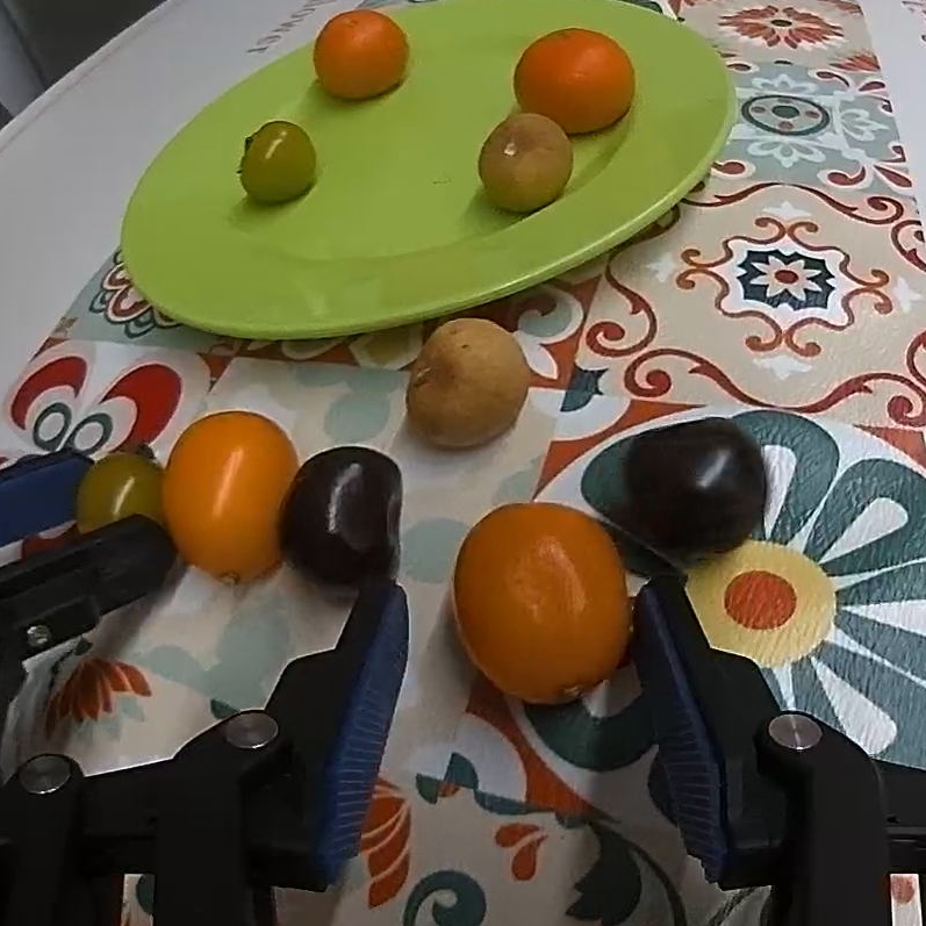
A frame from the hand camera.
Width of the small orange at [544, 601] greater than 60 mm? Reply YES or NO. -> NO
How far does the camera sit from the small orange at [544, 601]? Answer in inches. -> around 4.3 in
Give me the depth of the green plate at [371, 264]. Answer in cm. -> around 19.5 cm
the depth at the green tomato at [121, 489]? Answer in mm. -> around 143 mm
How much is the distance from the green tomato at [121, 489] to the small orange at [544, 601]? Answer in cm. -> around 10.0 cm
